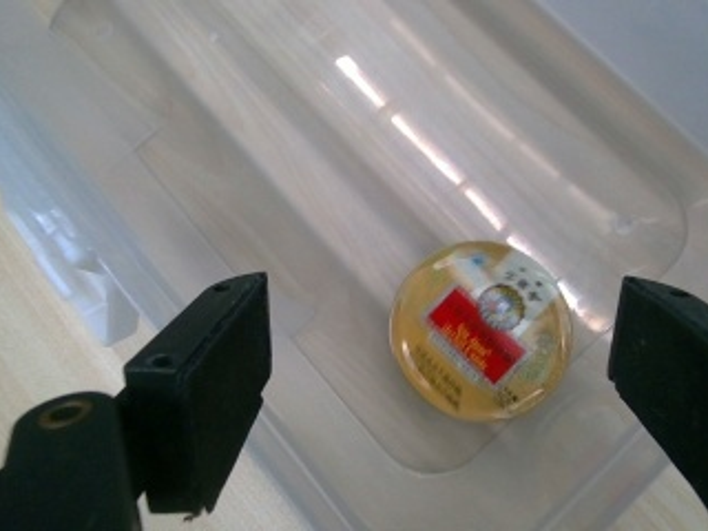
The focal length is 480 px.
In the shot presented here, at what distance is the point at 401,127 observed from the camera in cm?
23.2

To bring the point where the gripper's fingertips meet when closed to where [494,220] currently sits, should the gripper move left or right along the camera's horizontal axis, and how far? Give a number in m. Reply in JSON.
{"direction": "right", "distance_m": 0.047}

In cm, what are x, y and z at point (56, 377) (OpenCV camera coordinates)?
(-13.3, 5.0, 22.7)

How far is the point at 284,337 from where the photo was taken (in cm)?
22.0

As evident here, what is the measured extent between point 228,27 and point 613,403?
259mm

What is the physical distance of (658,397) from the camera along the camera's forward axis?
3.08 inches

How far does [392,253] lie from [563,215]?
81 millimetres

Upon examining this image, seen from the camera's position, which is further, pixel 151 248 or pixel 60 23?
pixel 60 23

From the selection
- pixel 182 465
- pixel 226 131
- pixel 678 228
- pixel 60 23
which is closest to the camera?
pixel 182 465

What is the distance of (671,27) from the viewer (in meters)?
0.225

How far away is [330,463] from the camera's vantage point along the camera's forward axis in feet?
0.678

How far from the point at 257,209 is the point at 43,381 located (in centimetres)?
12.3

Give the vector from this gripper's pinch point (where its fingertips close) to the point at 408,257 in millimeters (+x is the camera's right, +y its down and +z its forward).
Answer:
(7, -10, 108)

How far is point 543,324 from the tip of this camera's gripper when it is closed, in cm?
7.7

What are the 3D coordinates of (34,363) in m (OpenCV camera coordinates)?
(-0.144, 0.045, 0.229)

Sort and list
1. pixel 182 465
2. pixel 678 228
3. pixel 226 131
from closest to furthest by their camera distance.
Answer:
pixel 182 465 → pixel 678 228 → pixel 226 131

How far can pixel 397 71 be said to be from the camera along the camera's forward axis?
237mm

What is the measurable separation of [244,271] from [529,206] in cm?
13.6

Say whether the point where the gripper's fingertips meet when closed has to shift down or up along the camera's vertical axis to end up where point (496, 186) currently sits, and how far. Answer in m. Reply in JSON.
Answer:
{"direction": "up", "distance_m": 0.043}

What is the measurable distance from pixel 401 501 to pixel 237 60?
0.223m

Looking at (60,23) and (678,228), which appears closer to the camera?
(678,228)

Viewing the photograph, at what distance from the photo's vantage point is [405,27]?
0.791ft

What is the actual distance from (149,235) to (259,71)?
3.83 inches

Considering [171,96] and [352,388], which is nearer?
[352,388]

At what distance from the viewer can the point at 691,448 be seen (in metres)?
0.069

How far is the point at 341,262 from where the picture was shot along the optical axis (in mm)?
223

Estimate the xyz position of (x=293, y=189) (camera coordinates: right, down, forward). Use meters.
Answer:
(-0.028, -0.036, 0.232)
